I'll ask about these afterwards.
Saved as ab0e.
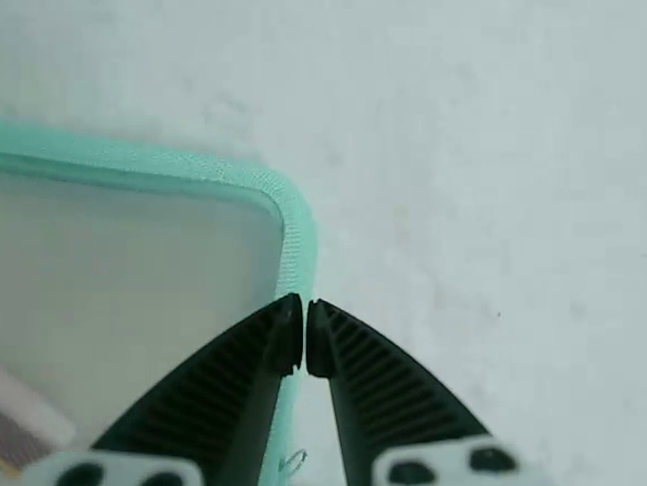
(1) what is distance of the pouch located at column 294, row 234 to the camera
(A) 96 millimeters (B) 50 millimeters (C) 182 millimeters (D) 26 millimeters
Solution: (C) 182 millimeters
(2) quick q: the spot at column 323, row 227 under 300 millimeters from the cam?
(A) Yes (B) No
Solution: (A) Yes
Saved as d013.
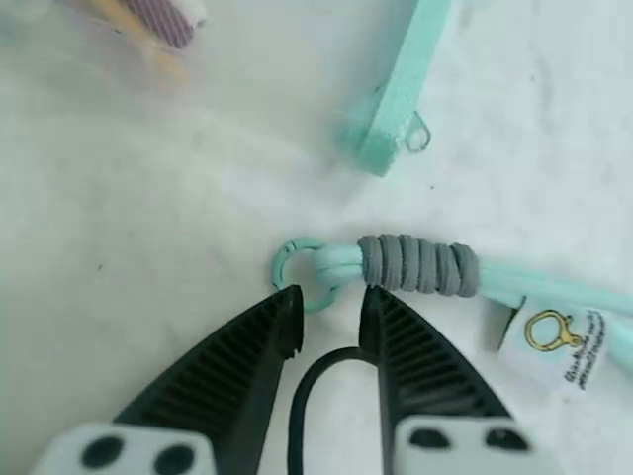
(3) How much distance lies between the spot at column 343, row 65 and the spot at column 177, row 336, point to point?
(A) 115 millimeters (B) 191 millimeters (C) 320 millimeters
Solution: (A) 115 millimeters
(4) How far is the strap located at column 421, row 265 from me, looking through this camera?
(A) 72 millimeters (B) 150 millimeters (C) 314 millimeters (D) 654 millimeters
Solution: (B) 150 millimeters
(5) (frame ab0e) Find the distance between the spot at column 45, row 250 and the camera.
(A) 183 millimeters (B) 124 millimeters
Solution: (A) 183 millimeters
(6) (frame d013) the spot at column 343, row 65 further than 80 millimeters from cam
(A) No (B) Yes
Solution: (B) Yes
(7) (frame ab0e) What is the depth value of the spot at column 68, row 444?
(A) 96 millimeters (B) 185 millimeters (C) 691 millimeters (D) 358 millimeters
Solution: (B) 185 millimeters
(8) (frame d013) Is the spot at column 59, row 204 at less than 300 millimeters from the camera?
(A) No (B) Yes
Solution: (B) Yes
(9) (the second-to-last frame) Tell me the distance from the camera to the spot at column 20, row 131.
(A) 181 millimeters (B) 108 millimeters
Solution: (A) 181 millimeters
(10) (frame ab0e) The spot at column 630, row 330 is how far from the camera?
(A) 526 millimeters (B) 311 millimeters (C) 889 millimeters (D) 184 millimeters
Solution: (D) 184 millimeters
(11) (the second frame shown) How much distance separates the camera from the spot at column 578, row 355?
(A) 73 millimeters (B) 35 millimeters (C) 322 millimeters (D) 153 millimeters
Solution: (D) 153 millimeters
